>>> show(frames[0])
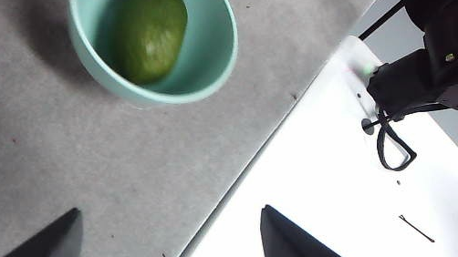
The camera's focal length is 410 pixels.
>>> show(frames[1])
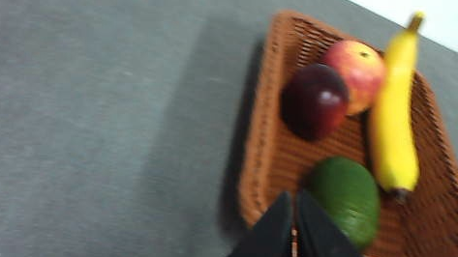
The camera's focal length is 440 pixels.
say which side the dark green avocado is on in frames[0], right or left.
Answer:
left
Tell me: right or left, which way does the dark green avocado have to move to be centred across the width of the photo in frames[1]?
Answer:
left
